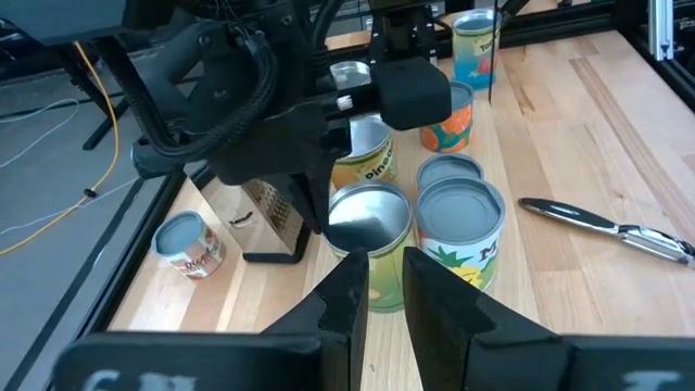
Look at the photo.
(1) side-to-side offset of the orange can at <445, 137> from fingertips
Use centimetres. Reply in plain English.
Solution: Laterally, the orange can at <445, 137> lies away from the gripper tips by 9.7 centimetres right.
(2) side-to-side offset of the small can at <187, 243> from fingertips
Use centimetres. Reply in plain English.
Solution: Laterally, the small can at <187, 243> lies away from the gripper tips by 20.0 centimetres left.
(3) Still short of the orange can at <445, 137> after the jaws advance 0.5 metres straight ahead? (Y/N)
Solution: N
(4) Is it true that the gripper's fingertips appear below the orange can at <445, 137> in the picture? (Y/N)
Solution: Y.
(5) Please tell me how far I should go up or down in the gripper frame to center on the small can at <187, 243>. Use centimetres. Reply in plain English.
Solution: The up/down move of the end effector in its own frame that lines it up with the small can at <187, 243> is 13.2 centimetres down.
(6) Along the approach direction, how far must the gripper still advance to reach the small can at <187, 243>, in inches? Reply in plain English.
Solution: Depth-wise, along the approach, the small can at <187, 243> lies in front of the fingers by 10.5 inches.
